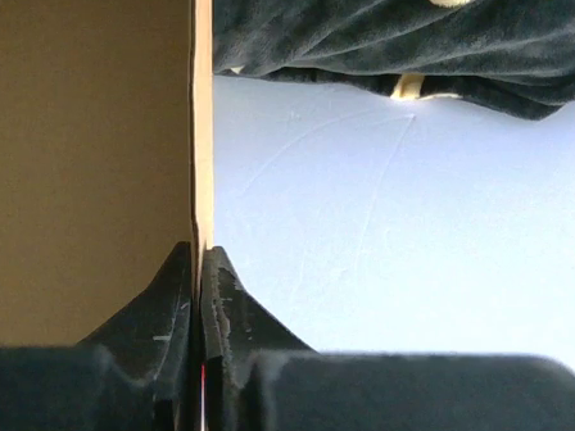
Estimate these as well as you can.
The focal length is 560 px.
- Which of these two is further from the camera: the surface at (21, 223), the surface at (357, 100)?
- The surface at (357, 100) is farther.
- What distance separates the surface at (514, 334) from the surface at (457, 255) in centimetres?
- Looks like 9.2 centimeters.
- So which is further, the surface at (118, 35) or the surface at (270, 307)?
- The surface at (270, 307).
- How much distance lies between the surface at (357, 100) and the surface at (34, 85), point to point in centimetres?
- Estimated: 46.8 centimeters.
